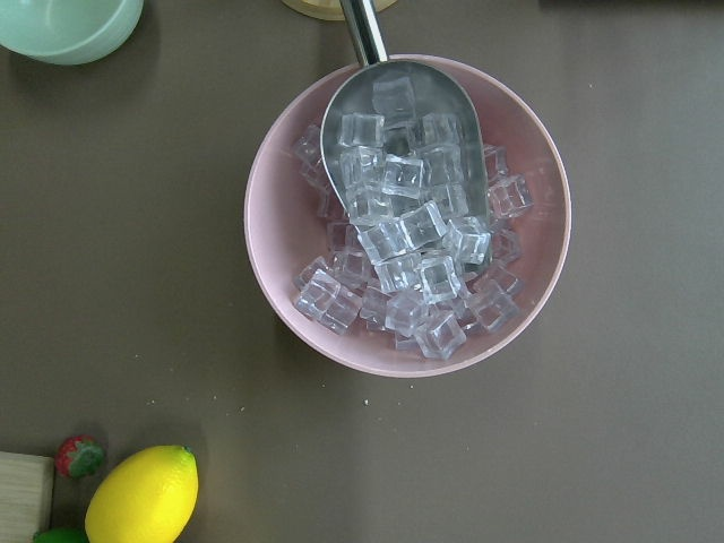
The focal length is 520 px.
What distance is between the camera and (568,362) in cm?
39.7

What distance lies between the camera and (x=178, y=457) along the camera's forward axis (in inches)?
14.97

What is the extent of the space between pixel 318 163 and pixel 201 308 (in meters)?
0.156

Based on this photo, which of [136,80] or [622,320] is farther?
[136,80]

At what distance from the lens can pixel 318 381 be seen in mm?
410

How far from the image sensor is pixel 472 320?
334mm

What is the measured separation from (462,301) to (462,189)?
7.1 centimetres

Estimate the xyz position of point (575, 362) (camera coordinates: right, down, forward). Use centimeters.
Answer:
(16.0, 7.0, 39.6)

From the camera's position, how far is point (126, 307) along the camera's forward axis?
428 millimetres

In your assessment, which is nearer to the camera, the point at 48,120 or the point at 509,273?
the point at 509,273

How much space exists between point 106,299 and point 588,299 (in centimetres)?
38.4

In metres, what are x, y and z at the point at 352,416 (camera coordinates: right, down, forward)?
(-0.009, 0.114, 0.406)

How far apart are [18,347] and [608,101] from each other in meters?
0.517

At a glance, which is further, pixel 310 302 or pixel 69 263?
pixel 69 263

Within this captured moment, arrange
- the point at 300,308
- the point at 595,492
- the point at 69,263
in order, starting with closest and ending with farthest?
the point at 300,308, the point at 595,492, the point at 69,263

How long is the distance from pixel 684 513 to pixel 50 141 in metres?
0.582

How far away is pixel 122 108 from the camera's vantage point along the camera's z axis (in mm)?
442

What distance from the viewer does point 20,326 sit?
0.433 meters

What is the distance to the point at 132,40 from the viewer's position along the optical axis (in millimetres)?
447

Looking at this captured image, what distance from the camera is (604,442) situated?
390mm

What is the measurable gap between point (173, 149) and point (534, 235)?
29.6cm

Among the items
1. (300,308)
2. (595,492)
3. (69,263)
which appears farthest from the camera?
(69,263)

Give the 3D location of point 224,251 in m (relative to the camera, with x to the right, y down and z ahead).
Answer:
(-0.113, -0.015, 0.425)
